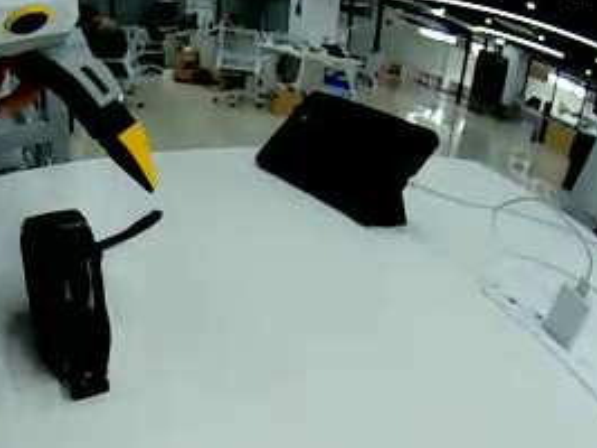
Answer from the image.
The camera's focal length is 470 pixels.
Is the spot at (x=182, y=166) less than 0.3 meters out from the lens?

No

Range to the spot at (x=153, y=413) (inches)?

9.4 inches from the camera.

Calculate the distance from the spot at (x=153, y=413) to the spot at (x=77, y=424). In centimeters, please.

About 4.4 centimeters apart.

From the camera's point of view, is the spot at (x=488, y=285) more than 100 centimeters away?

No

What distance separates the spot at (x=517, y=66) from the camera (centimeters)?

I'd estimate 540.7 centimeters.

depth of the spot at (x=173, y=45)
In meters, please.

4.873 meters, roughly.

